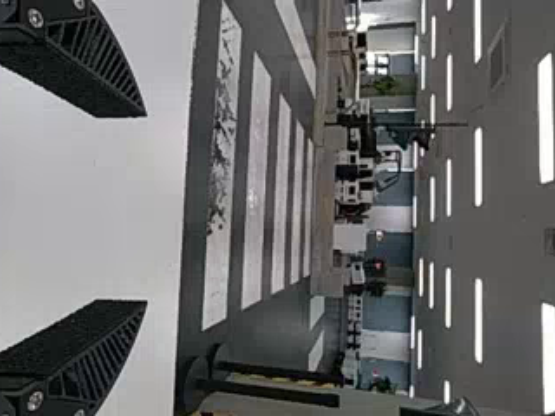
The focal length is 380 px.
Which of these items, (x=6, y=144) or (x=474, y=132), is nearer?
(x=6, y=144)

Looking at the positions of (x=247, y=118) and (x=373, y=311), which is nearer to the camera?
(x=247, y=118)

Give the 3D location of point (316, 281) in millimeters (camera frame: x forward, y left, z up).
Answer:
(6554, -677, -1280)

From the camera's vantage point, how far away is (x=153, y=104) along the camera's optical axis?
0.530 m

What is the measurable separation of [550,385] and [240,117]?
367.6cm

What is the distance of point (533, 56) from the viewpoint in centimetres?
401.6

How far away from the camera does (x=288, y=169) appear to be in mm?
4675

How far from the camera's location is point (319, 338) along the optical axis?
7.911 m

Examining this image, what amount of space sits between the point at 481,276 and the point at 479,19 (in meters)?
4.157

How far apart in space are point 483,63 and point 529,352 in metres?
4.339

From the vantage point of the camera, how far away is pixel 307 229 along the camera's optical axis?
6.156m

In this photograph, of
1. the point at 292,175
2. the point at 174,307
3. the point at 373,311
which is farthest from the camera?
the point at 373,311

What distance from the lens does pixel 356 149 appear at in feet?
30.026

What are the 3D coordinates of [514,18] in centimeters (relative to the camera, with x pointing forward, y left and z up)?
(463.4, -294.9, 237.1)

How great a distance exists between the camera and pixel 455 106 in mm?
7777

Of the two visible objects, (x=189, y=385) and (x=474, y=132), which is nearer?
(x=189, y=385)

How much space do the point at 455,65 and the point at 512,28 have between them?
3.432 meters

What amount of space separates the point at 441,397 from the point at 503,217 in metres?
5.574

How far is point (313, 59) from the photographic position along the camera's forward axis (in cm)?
635.0

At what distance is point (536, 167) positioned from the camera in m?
3.866

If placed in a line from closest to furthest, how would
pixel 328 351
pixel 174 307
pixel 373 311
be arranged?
pixel 174 307 < pixel 328 351 < pixel 373 311

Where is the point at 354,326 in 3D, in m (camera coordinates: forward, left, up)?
(14.321, -2.933, -4.521)

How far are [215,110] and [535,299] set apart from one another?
3.679 metres
